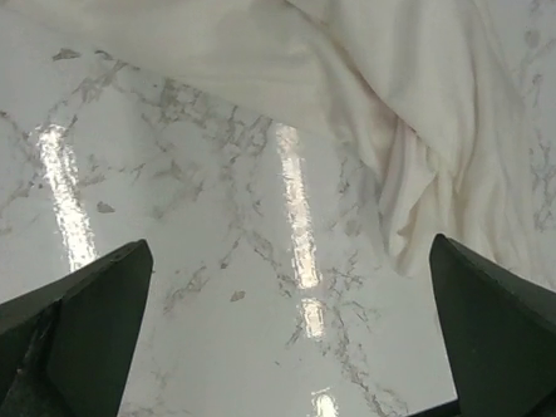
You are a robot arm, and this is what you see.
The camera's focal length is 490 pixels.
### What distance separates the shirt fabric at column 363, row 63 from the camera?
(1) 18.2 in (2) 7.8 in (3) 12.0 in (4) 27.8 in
(3) 12.0 in

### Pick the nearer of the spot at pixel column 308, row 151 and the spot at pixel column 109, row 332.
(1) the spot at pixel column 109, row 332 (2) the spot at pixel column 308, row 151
(1) the spot at pixel column 109, row 332

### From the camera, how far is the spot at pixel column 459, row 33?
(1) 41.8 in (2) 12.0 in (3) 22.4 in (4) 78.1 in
(2) 12.0 in

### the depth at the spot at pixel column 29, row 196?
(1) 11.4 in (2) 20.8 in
(1) 11.4 in

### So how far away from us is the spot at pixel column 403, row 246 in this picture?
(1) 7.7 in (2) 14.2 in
(2) 14.2 in

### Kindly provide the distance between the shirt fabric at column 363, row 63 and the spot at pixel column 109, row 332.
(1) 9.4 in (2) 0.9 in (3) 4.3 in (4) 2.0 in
(1) 9.4 in

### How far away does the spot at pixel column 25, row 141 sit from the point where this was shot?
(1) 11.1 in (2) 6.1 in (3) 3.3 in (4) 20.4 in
(1) 11.1 in

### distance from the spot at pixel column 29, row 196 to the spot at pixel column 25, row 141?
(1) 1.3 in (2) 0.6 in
(1) 1.3 in

